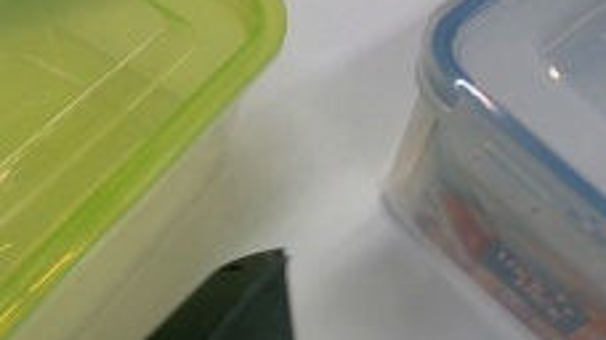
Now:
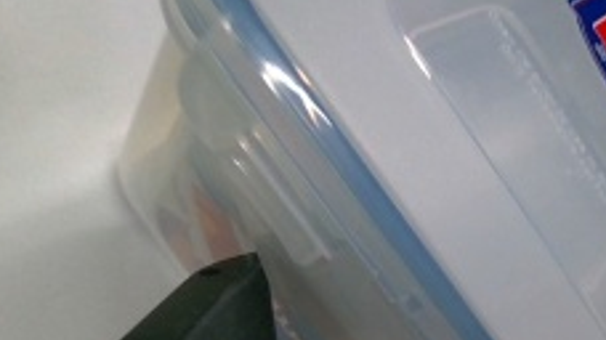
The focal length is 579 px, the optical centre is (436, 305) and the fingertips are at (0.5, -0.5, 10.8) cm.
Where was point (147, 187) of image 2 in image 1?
[406, 203]
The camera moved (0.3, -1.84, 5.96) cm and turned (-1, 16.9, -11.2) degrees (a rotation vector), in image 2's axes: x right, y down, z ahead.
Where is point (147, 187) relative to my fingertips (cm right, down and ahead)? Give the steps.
Same point in image 1: (406, 203)
Lens distortion: small
Corrected for the turn = (406, 203) rotated by (1, -16.9, 11.2) degrees = (251, 165)
Parallax in x = 251 - 147 = 104 px
Pixels from centre = 251 - 436 = -185 px
Depth = (focal length * move right - pixels from centre * move ahead) / parallax = (579 * 0.3 - (-185) * 5.96) / 104 = (173.7 - (-1102.6)) / 104 = 1276.3 / 104 = 12.3 cm
Right of the camera = (x - centre x) * depth / focal length = (147 - 436) * 12.3 / 579 = -6.1 cm
Down from the camera = (y - centre y) * depth / focal length = (187 - 305) * 12.3 / 579 = -2.5 cm
Offset = (right, down, depth) - fingertips = (-6.1, -2.5, 12.3) - (0.5, -0.5, 10.8) = (-6.6, -2.0, 1.5) cm
Between the fingers? no
